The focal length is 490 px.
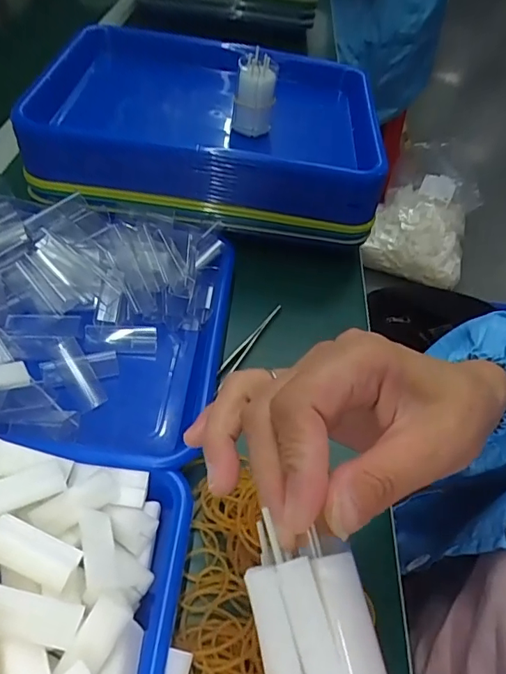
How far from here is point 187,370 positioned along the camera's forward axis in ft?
1.27

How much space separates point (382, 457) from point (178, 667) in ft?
0.52

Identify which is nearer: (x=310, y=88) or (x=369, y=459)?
(x=369, y=459)

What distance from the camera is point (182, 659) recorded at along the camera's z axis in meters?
0.25

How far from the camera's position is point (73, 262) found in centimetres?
40.3

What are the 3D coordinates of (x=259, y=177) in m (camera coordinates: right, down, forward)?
(0.006, -0.140, 0.436)

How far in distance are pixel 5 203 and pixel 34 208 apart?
2.4cm

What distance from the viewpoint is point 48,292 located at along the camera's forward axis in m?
0.40

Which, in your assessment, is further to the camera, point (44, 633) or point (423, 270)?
point (423, 270)

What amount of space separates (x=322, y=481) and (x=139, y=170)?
0.35m

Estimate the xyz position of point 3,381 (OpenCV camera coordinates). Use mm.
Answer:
(-163, 29, 323)

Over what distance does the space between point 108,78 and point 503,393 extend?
1.897 ft

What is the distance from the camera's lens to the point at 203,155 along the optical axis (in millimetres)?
427

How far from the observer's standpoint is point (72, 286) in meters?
0.40

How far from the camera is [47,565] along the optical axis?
0.24 metres

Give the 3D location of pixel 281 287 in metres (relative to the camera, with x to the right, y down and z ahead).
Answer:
(0.029, -0.051, 0.511)

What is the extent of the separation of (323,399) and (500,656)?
175 millimetres

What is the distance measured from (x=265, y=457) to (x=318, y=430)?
0.078ft

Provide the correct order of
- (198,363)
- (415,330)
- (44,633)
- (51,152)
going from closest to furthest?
(44,633)
(198,363)
(51,152)
(415,330)

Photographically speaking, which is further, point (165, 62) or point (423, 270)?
point (423, 270)

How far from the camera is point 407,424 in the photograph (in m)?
0.19

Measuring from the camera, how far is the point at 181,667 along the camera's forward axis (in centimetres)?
24.4

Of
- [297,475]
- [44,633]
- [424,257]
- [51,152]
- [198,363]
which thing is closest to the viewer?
[297,475]
